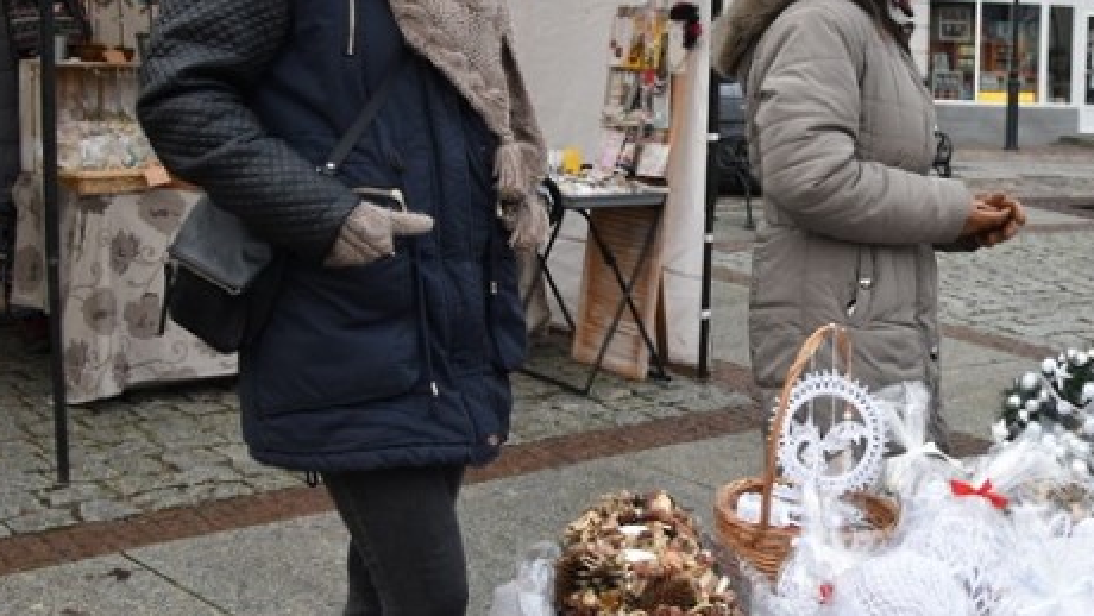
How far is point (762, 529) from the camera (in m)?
2.443
